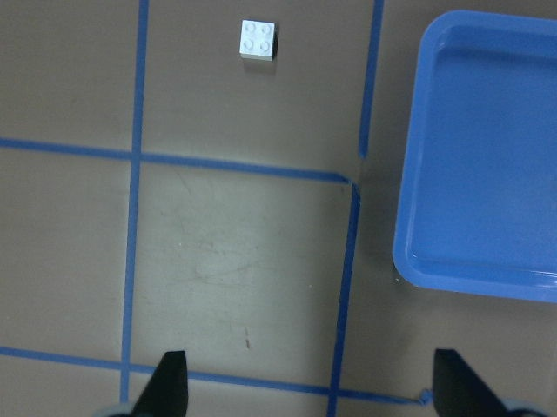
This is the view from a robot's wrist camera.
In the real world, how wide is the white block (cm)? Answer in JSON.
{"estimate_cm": 3}

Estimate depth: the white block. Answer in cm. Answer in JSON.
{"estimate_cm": 41}

